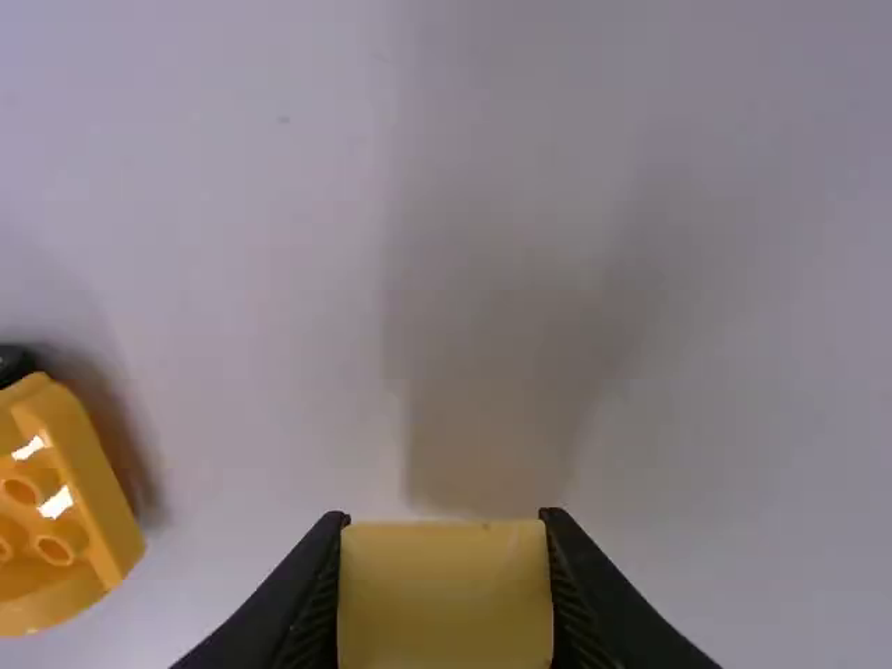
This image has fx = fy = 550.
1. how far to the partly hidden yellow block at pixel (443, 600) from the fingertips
1.6 cm
